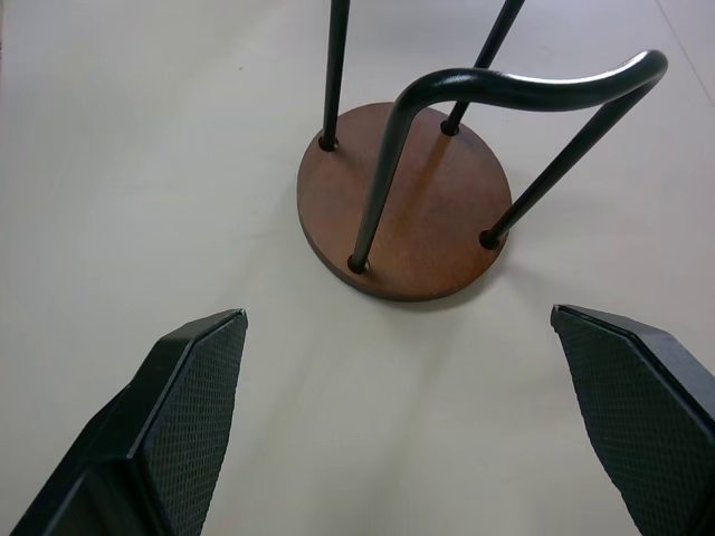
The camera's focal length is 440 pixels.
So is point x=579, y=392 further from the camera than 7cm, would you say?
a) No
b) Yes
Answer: b
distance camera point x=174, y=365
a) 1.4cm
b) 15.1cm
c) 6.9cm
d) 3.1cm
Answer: c
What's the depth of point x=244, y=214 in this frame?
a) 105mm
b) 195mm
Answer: b
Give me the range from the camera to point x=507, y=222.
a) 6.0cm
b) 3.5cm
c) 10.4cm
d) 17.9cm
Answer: d
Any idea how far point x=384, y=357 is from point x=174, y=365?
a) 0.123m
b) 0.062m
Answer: a
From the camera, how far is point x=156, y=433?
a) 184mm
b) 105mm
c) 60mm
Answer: c
